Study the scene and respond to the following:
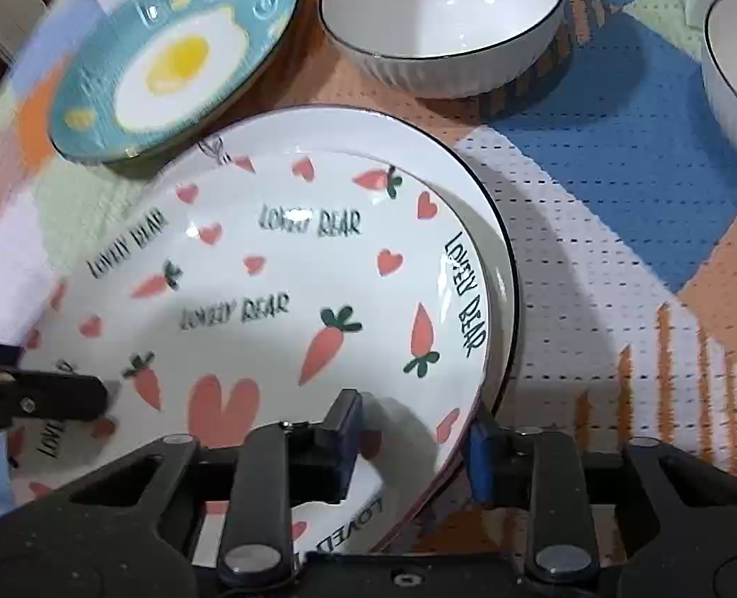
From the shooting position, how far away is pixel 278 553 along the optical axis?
6.0 centimetres

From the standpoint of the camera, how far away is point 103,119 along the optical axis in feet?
1.075

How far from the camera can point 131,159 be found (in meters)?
0.285

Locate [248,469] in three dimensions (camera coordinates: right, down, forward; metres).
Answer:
(-0.019, 0.027, 0.081)

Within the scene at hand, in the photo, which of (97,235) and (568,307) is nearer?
(568,307)

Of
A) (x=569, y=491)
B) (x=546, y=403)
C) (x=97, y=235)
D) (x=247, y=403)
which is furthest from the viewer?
(x=97, y=235)

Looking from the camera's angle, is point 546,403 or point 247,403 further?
point 546,403

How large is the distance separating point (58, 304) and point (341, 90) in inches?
7.53

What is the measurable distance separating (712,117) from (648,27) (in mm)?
74

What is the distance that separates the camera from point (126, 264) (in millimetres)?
238

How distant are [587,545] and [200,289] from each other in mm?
204

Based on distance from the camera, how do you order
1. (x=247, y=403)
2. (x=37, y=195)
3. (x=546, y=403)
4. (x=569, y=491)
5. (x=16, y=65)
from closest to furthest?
(x=569, y=491) < (x=247, y=403) < (x=546, y=403) < (x=37, y=195) < (x=16, y=65)

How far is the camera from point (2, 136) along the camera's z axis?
396 mm

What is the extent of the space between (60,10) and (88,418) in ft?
1.705

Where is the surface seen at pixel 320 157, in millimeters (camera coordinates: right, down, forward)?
(-21, -59, 216)

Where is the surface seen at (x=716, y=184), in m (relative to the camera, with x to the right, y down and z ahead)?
(0.166, -0.055, 0.210)

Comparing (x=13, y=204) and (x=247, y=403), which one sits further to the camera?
(x=13, y=204)

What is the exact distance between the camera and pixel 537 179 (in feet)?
0.775

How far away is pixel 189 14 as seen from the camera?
0.349 m

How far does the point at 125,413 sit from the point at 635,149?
0.261 m

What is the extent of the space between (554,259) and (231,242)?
0.473 ft

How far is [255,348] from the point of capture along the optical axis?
7.66 inches

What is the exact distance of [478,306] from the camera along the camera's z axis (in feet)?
0.489
